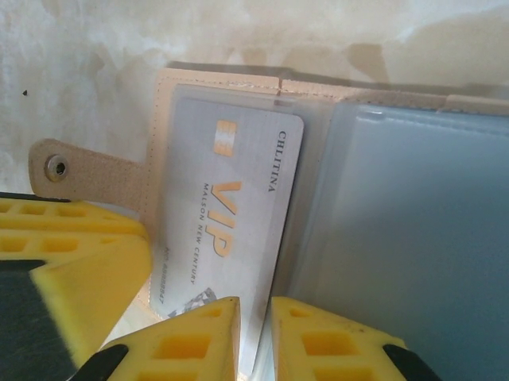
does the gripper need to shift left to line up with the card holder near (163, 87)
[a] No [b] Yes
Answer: b
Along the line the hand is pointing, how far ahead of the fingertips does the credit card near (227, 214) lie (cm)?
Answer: 2.4 centimetres
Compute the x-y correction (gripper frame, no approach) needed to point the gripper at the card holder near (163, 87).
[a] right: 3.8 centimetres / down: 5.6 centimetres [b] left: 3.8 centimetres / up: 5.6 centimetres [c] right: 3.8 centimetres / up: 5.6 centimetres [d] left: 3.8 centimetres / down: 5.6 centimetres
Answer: b
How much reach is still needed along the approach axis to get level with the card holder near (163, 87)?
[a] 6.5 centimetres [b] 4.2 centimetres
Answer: a
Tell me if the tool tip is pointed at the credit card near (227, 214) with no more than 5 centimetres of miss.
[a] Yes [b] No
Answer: a
